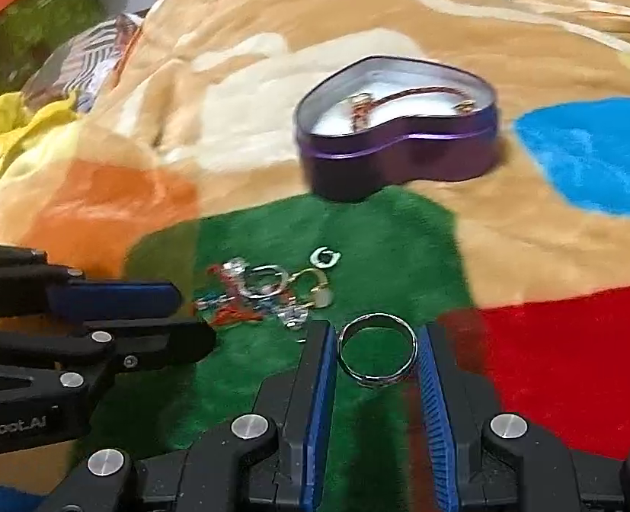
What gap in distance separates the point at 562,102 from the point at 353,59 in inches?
6.09

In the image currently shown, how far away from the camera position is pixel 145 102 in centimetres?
34.1

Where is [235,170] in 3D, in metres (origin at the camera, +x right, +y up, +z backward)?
(-0.045, 0.047, -0.257)

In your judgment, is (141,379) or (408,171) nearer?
(141,379)

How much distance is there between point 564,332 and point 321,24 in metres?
0.30

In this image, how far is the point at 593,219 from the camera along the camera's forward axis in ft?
0.57

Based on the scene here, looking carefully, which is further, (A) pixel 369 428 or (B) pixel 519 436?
(A) pixel 369 428

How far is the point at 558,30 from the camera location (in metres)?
0.29

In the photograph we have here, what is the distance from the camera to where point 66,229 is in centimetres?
21.9

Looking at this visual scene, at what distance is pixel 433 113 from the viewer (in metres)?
0.23

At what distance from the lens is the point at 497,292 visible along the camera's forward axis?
162mm

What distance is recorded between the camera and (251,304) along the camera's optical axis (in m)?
0.19

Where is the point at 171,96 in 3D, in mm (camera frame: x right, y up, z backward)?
(-117, 123, -346)

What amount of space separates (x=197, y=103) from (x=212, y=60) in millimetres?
68

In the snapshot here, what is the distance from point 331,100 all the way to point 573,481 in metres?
0.23

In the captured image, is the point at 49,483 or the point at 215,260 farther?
the point at 215,260

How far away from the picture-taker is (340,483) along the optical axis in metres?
0.13

